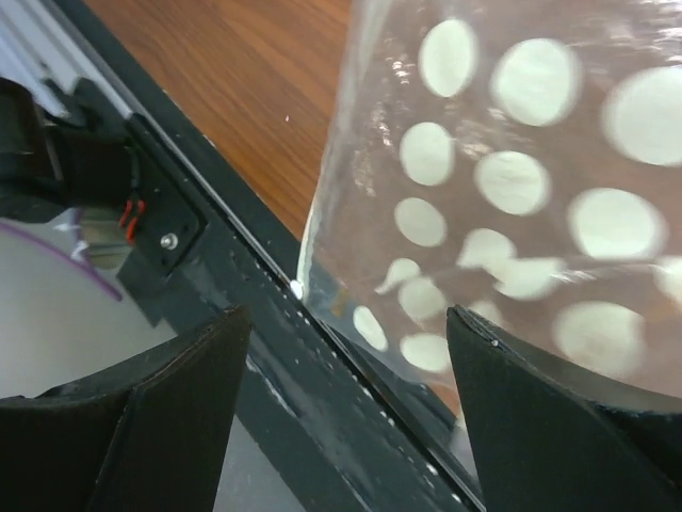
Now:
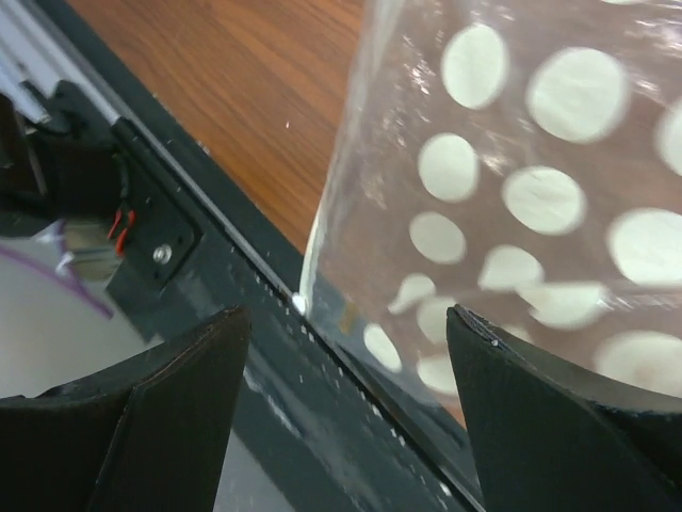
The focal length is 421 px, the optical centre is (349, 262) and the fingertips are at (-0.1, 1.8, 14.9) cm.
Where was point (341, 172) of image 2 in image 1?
[334, 162]
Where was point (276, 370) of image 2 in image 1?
[273, 353]
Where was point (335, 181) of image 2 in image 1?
[328, 171]
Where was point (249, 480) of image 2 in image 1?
[248, 459]
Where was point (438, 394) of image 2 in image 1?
[422, 372]
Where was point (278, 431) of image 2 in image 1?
[275, 411]
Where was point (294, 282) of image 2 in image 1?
[292, 268]
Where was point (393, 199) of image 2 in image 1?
[381, 186]
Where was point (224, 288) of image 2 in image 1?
[226, 274]
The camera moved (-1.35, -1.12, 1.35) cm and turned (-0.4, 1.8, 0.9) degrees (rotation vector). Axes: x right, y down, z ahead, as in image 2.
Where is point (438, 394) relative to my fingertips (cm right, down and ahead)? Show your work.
In image 1: (422, 372)
Lens distortion: small
Without the rotation = (422, 372) rotated by (0.4, -1.8, -0.9) degrees = (410, 367)
Parallax in x = 410 - 438 = -28 px
Pixels from centre = 410 - 349 = 61 px
Depth = (focal length × move right - pixels from centre × move ahead) / parallax = (421 × (-1.35) - 61 × 1.35) / (-28) = (-568.35 - 82.35) / (-28) = -650.7 / (-28) = 23.2 cm
Right of the camera = (x - centre x) × depth / focal length = (438 - 349) × 23.2 / 421 = 4.9 cm
Down from the camera = (y - centre y) × depth / focal length = (394 - 262) × 23.2 / 421 = 7.3 cm
Offset = (right, down, depth) - fingertips = (4.9, 7.3, 23.2) - (-0.1, 1.8, 14.9) = (5.0, 5.5, 8.3) cm
Between the fingers? no
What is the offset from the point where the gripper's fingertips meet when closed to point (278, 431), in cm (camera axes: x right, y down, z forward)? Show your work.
In image 1: (275, 411)
Lens distortion: small
Without the rotation = (275, 411) rotated by (0.4, -1.8, -0.9) degrees = (264, 410)
Parallax in y = 410 - 431 = -21 px
Pixels from centre = 410 - 262 = 148 px
Depth = (focal length × move down - pixels from centre × move ahead) / parallax = (421 × (-1.12) - 148 × 1.35) / (-21) = (-471.52 - 199.8) / (-21) = -671.32 / (-21) = 32.0 cm
Right of the camera = (x - centre x) × depth / focal length = (278 - 349) × 32.0 / 421 = -5.4 cm
Down from the camera = (y - centre y) × depth / focal length = (431 - 262) × 32.0 / 421 = 12.8 cm
Offset = (right, down, depth) - fingertips = (-5.4, 12.8, 32.0) - (-0.1, 1.8, 14.9) = (-5.3, 11.0, 17.1) cm
Between the fingers? no
